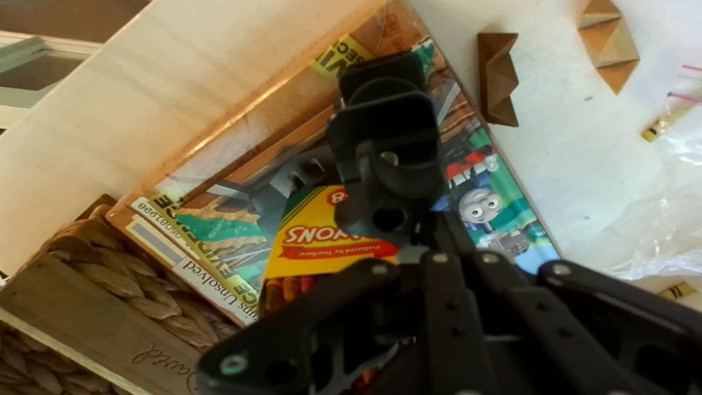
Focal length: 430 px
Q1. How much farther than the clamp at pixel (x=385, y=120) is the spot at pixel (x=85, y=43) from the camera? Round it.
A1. The spot at pixel (x=85, y=43) is farther by 48 cm.

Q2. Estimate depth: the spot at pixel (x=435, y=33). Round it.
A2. I'd estimate 28 cm.

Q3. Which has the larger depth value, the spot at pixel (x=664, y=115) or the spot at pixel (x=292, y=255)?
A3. the spot at pixel (x=664, y=115)

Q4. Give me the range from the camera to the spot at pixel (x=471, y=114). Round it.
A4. It's about 25 cm away.

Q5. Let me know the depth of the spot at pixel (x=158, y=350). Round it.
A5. About 31 cm from the camera.

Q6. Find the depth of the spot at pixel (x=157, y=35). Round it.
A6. 29 cm from the camera.

